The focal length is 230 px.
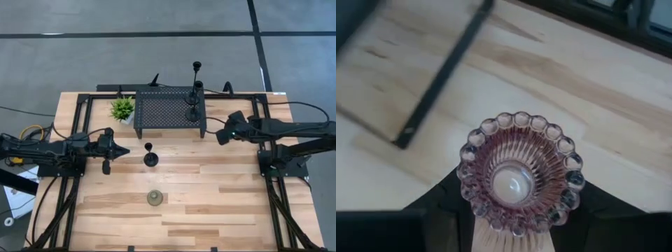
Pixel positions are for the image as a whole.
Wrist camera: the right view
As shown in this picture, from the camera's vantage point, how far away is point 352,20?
10.6 centimetres

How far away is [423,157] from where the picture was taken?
0.216 m

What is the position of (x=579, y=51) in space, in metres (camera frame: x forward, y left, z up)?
(0.274, -0.087, 0.087)

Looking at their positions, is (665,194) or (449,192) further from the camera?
(665,194)

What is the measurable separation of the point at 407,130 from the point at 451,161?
0.184 feet

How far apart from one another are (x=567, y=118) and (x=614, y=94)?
0.062 m

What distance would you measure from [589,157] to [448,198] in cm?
19.3

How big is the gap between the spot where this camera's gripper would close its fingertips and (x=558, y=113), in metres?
0.149

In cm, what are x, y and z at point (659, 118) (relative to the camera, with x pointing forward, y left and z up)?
(25.1, -16.3, 0.8)

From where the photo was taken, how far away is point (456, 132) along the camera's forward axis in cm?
22.8

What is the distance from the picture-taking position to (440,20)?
0.273 meters

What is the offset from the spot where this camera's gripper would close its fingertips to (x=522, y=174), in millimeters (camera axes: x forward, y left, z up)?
(-34, -3, 4)

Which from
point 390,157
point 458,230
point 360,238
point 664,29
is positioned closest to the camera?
point 360,238

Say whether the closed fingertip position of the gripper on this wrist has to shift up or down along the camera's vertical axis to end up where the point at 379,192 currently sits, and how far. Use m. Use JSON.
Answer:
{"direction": "down", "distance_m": 0.042}

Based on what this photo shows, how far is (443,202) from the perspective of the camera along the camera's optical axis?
6.3cm

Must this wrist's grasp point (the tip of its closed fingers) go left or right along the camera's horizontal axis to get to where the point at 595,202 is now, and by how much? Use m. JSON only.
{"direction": "right", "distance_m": 0.023}

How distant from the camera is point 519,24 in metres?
0.280

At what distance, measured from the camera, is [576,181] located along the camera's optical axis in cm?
6.9

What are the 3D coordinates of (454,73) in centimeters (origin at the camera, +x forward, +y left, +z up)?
(25.0, 5.5, 5.8)

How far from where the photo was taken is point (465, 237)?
7.1 cm

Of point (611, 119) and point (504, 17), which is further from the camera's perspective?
point (504, 17)

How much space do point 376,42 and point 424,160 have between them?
15.3 centimetres

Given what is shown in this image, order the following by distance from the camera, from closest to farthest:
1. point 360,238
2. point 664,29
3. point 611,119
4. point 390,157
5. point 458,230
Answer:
point 360,238, point 458,230, point 390,157, point 611,119, point 664,29

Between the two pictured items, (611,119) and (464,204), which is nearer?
(464,204)

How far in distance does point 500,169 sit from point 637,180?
0.203m

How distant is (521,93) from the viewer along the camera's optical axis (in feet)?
0.816

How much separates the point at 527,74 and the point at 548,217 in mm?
208
